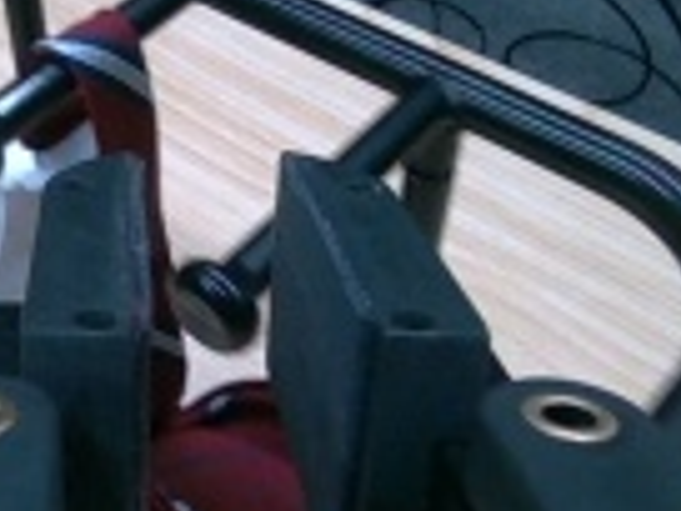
What's the depth to the point at (x=368, y=217)?
A: 4.6 centimetres B: 9.4 centimetres
B: 9.4 centimetres
What's the depth to the point at (x=388, y=77)?
A: 1.7 centimetres B: 15.7 centimetres C: 7.4 centimetres D: 3.5 centimetres
B: 15.7 centimetres
What's the depth to the point at (x=548, y=348)?
A: 55.8 centimetres B: 37.3 centimetres C: 83.5 centimetres D: 24.9 centimetres
B: 37.3 centimetres
What's the depth to the point at (x=17, y=458)?
A: 4.1 centimetres B: 6.4 centimetres
B: 6.4 centimetres
What's the depth to the point at (x=563, y=303)?
A: 54.6 centimetres B: 76.9 centimetres C: 38.7 centimetres
C: 38.7 centimetres
What's the depth to the point at (x=528, y=12)?
A: 166.0 centimetres B: 81.7 centimetres
A: 166.0 centimetres
